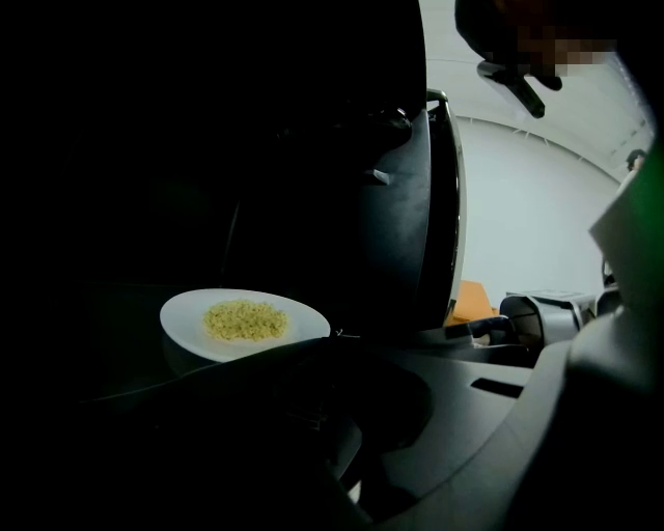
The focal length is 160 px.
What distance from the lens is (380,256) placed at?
0.541 ft

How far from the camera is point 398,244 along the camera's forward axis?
159mm

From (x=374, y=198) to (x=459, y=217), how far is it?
0.10 m

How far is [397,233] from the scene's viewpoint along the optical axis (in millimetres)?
161

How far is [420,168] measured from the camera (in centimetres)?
15.6

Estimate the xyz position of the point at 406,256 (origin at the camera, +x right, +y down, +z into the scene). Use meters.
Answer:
(0.079, -0.006, 0.156)

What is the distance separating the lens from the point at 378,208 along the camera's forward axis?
17.0 centimetres

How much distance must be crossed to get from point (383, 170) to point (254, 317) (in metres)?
0.21

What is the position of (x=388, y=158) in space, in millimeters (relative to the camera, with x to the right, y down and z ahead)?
(72, -130, 168)

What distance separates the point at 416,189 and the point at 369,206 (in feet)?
0.19

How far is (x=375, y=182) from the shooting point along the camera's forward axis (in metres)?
0.17

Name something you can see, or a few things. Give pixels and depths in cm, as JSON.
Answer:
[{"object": "tall dark panel", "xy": [410, 207], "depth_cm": 15.8}]

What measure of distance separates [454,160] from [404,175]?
0.249 ft

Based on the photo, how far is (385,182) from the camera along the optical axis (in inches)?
6.58

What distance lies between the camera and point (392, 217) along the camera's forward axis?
0.537 ft
